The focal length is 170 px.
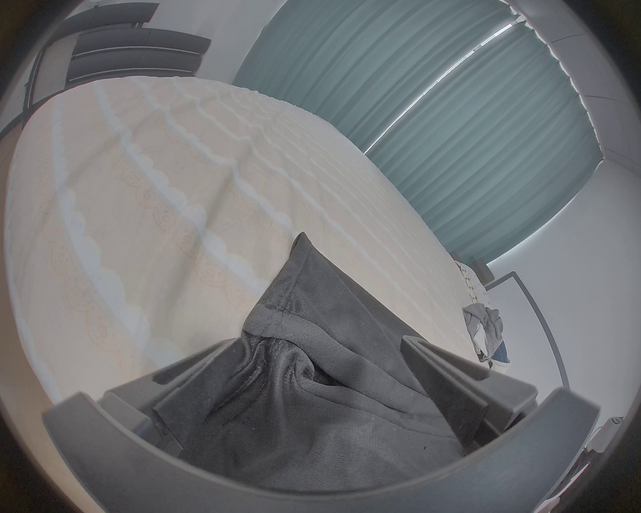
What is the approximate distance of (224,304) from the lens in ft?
0.34

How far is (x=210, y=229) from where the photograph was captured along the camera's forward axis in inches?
4.84

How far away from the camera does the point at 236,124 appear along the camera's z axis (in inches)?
9.44

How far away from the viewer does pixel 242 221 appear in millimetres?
148

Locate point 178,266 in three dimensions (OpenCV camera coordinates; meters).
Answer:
(-0.090, 0.006, 0.092)

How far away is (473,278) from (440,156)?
3.385ft

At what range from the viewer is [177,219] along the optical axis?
0.10 metres

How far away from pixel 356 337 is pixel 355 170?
549mm

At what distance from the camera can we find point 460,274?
43.49 inches

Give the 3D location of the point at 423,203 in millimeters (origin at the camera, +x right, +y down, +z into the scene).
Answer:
(948, -481, 1403)

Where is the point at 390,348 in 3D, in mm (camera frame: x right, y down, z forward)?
(72, 93, 155)

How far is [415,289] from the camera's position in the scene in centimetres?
32.3

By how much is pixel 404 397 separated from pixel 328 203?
0.28m

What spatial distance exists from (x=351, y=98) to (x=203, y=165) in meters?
1.63

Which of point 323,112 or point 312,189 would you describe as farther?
point 323,112

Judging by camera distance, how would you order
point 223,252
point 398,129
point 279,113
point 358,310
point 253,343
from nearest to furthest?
point 253,343
point 223,252
point 358,310
point 279,113
point 398,129

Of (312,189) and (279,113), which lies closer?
(312,189)

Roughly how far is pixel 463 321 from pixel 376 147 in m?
1.42

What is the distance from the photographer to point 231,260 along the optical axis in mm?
123

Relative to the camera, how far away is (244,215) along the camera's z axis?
15.3 cm

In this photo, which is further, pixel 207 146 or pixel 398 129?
pixel 398 129

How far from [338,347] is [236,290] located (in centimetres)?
8.5

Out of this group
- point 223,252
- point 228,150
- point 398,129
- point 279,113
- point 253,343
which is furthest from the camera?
point 398,129
